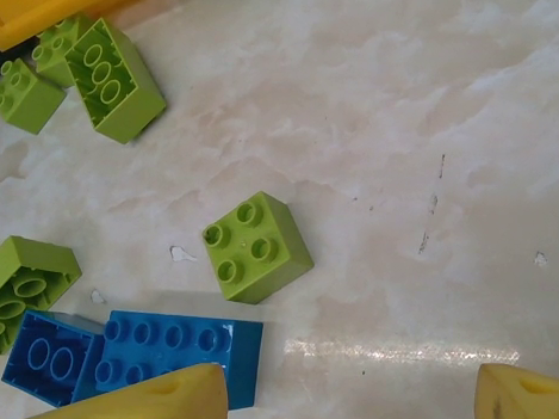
Someone behind the camera has a finger on the blue building block at (148,345). Should I tell them to slide it left or right to reach the green brick at (256,247)? Right
Sliding a ruler held flat across the picture from its top edge downward, which of the green brick at (256,247) or the blue building block at (148,345) does the ruler reach first? The green brick
Suppose the picture is reflected across a vertical line. Would the green brick at (256,247) then sit to the right or left of the blue building block at (148,345)? Left
